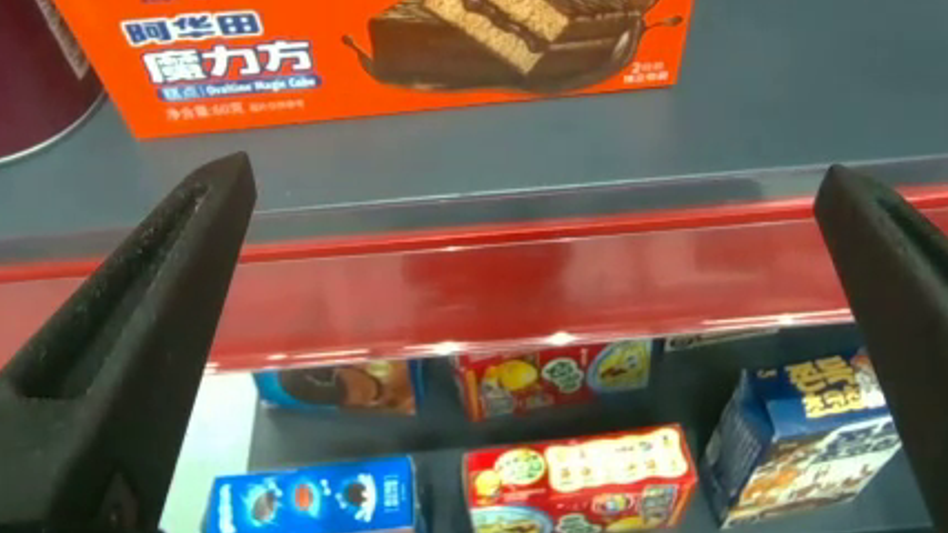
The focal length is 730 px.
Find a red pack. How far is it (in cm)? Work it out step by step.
Location: (578, 487)
Opposite edges: (466, 503), (695, 471)
Span in pixels = √((695 − 466)² + (503 − 471)²) = 231 px
Actual span ≈ 14.4 cm
Distance from the camera = focal length × actual span / span in pixels = 730 × 14.4 / 231 = 45.5 cm
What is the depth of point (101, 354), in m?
0.086
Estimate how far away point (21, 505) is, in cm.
6.8
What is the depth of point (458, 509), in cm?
52.5
